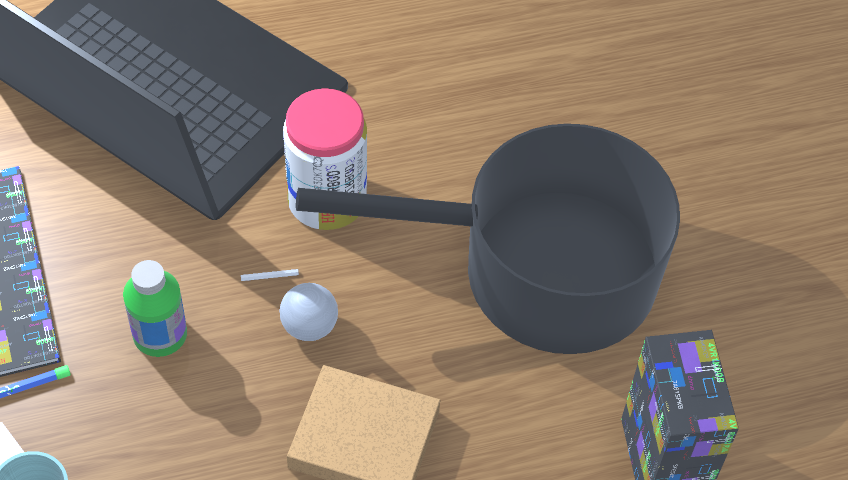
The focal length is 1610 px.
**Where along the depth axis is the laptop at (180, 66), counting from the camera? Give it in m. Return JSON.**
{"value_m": 1.75}

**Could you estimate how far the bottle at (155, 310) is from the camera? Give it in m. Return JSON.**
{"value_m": 1.50}

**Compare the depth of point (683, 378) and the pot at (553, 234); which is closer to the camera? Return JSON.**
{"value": "point (683, 378)"}

